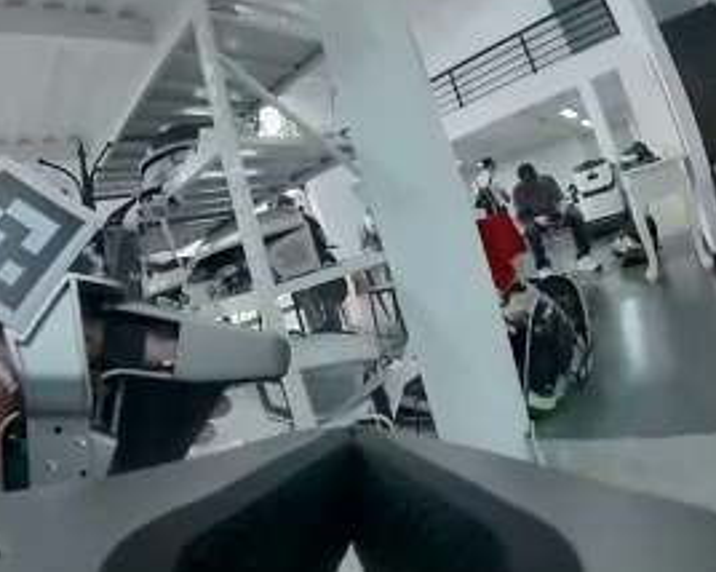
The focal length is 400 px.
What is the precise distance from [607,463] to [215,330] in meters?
1.291

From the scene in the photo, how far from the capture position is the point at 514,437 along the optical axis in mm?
1212

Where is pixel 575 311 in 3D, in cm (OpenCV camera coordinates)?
(91.3, 12.5, 159.0)

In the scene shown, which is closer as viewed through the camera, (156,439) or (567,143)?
(156,439)

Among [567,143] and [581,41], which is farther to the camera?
[567,143]

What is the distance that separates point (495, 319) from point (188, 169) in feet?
3.327

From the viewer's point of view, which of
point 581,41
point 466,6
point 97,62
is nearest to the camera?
point 97,62

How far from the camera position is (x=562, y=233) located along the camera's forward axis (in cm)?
326.9

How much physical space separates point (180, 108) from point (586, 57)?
5469 millimetres

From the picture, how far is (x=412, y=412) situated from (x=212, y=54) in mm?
1435

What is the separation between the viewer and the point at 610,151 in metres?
4.666

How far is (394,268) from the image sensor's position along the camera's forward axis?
1.204m

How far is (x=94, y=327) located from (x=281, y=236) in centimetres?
116.1

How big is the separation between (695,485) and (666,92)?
219.5 cm

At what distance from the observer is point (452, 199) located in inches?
46.47

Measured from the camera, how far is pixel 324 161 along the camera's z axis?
1.441 metres

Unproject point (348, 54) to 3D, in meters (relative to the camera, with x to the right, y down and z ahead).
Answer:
(-0.030, -0.711, 1.117)

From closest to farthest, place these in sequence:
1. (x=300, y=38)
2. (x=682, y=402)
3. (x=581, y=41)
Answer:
(x=682, y=402) → (x=300, y=38) → (x=581, y=41)

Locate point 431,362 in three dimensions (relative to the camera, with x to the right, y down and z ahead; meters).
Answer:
(0.217, 0.229, 1.198)

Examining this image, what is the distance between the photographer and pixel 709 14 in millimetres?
3086

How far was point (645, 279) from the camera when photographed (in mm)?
2299

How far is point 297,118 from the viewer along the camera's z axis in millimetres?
1093

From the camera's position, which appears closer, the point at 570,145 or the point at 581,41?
the point at 581,41
